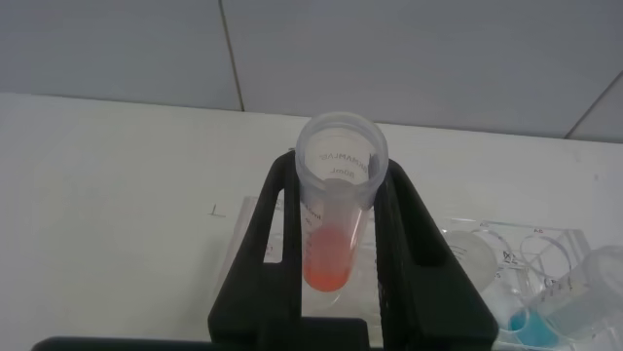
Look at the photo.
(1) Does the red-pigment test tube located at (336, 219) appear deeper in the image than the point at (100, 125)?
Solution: no
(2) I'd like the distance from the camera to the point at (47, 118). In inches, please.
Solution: approximately 16.4 in
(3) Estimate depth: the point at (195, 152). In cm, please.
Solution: approximately 37.2 cm
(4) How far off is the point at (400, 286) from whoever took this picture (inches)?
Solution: approximately 3.1 in
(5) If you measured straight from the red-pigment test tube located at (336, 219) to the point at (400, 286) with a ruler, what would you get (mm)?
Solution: approximately 42 mm
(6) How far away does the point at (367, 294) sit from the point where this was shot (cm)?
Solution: approximately 25.3 cm
